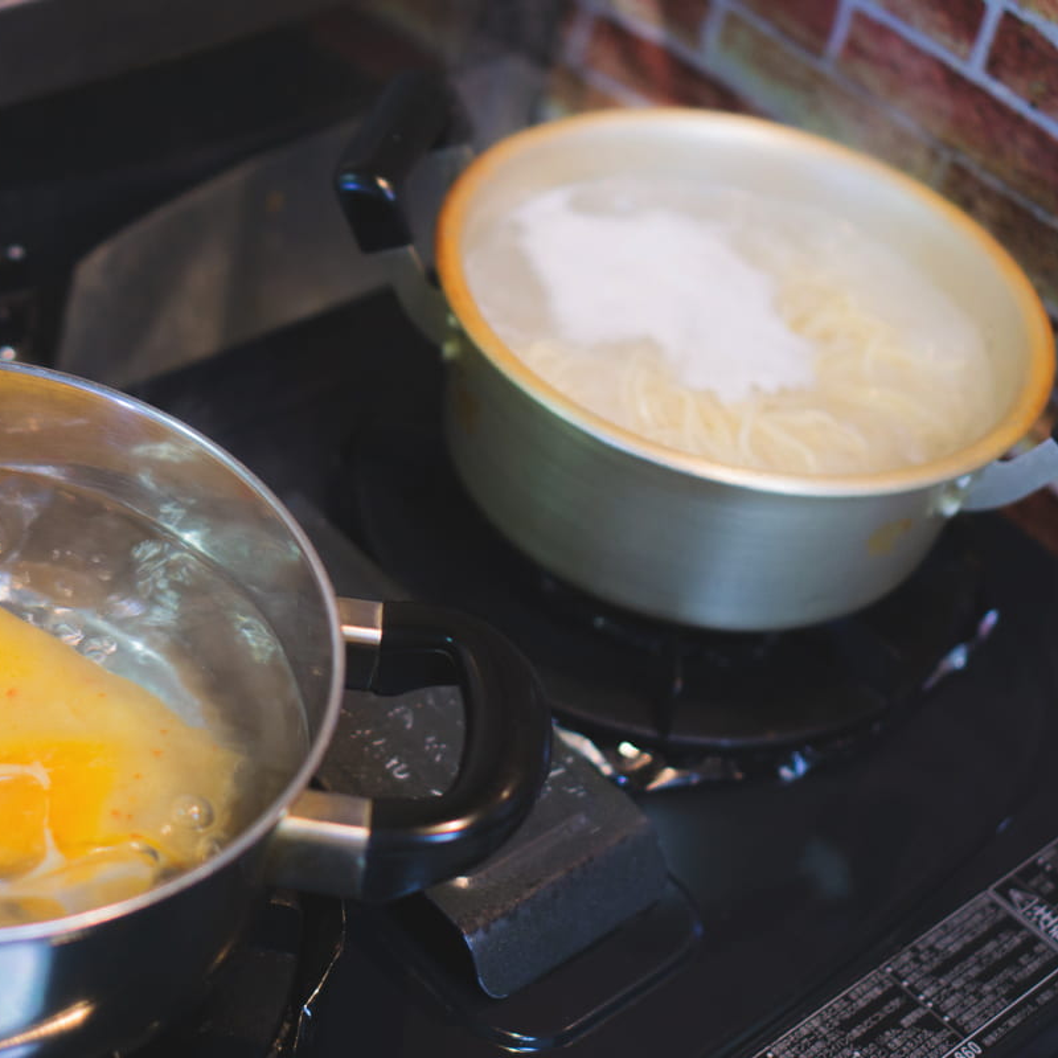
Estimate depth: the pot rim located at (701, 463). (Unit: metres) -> That's 0.609 m.
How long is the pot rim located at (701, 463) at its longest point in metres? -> Roughly 0.200 m at its longest.
